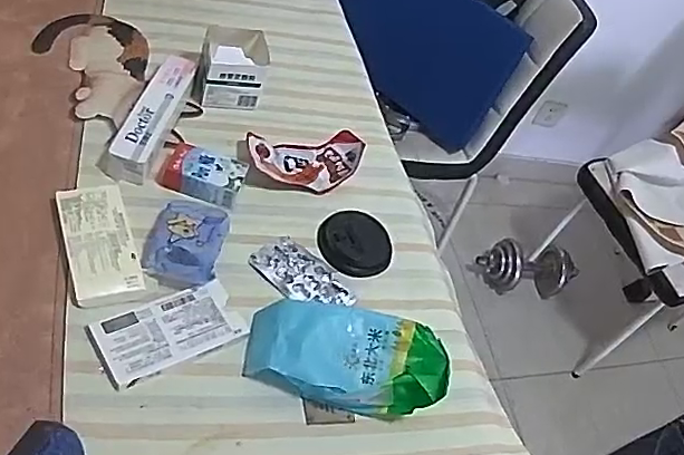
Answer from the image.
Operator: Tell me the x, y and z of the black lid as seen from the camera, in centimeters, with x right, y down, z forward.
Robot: [-1.9, 2.2, 80.5]
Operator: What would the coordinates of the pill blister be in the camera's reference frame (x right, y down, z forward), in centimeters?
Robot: [-7.6, 5.9, 76.6]
